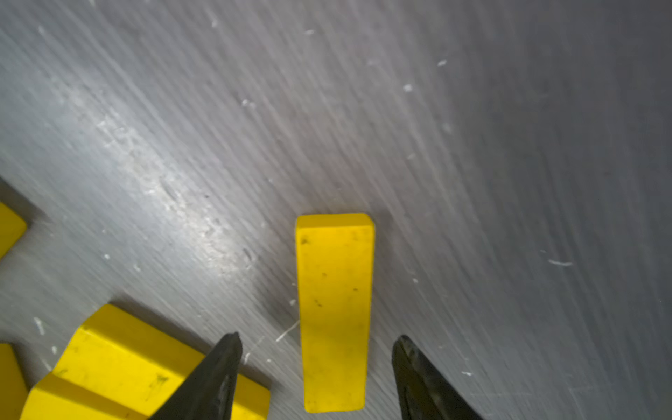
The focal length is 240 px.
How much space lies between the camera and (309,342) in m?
0.098

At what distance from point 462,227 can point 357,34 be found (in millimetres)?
84

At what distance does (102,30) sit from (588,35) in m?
0.169

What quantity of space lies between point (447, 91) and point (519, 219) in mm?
64

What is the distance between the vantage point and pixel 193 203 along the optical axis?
9.4 cm

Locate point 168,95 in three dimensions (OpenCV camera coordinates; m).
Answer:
(-0.056, -0.038, 0.083)

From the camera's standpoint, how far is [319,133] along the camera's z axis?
89mm

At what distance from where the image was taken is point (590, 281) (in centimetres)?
11.7

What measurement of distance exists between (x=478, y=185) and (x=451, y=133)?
0.081ft

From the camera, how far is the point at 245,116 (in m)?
0.086

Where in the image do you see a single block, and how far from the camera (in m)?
(334, 308), 0.093 m

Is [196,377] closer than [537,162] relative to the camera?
Yes

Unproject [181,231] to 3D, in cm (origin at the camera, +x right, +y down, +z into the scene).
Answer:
(-6.0, 0.8, 9.8)

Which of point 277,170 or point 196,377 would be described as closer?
point 196,377

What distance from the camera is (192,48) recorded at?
0.260 ft

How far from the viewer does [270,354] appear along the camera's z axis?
0.119 meters

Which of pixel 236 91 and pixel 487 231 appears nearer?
pixel 236 91

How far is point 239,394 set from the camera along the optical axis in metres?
0.114
